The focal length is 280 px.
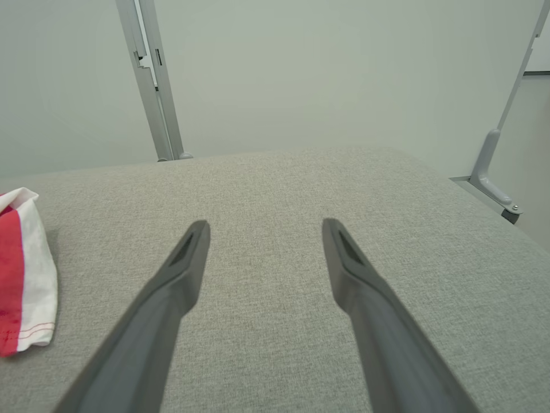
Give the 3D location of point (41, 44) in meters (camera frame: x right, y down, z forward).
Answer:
(-0.495, -0.345, 0.544)

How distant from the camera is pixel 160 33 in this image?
22.54 inches

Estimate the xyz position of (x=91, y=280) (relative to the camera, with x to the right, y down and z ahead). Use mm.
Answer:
(-155, 63, 226)

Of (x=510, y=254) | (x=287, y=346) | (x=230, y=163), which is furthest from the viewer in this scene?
(x=230, y=163)

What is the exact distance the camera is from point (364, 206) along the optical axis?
0.325m

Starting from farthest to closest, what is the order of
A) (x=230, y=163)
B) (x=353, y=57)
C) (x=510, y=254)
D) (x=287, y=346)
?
(x=353, y=57)
(x=230, y=163)
(x=510, y=254)
(x=287, y=346)

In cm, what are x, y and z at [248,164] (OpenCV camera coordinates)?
(-3.9, -6.0, 40.6)

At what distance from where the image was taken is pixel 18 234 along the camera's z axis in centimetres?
19.7

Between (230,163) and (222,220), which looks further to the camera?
(230,163)

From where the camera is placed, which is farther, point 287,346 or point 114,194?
point 114,194

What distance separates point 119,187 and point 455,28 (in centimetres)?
82.1

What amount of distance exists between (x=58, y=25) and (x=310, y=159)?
1.951ft

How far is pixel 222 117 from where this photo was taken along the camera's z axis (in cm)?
69.6

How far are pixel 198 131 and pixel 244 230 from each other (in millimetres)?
506

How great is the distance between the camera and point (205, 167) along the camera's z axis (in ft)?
1.321

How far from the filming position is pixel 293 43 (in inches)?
24.96

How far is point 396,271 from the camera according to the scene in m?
0.249

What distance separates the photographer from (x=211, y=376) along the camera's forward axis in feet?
0.572

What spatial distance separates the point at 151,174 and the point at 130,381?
14.54 inches

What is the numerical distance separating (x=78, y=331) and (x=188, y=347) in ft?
0.273

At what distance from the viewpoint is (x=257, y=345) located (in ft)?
0.626

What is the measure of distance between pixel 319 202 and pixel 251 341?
0.593 feet
